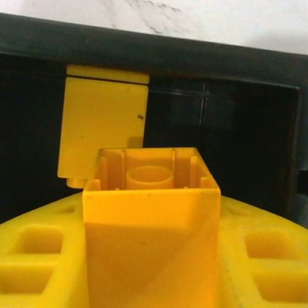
how far to the yellow lego at (149, 229) from the fingertips
[cm]

2.6 centimetres.

